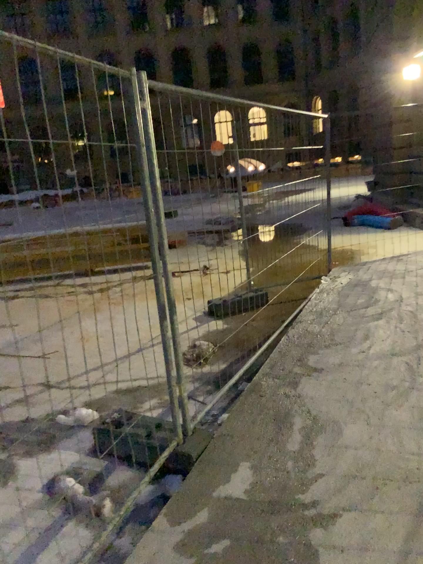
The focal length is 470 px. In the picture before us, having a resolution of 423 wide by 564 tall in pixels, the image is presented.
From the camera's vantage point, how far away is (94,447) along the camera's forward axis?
2.62 meters

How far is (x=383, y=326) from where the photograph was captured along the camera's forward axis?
3652 mm

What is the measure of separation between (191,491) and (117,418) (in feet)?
2.55

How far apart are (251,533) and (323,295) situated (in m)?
2.99

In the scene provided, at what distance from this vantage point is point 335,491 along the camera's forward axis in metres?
2.04

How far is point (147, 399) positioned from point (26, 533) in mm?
1280

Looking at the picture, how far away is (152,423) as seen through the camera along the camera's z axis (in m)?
2.66

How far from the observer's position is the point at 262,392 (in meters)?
2.94

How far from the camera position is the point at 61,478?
7.55 feet

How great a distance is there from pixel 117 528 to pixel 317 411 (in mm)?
1234

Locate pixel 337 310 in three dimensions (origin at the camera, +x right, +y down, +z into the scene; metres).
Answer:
(1.12, 0.31, 4.13)

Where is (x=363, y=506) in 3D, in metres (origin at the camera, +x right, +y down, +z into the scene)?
(0.63, 0.95, 1.94)

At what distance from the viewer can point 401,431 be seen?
2.36m

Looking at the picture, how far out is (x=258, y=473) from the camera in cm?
220

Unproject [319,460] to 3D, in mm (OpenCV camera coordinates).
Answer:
(522, 885, 2246)

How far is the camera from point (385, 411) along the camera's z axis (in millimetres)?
2545
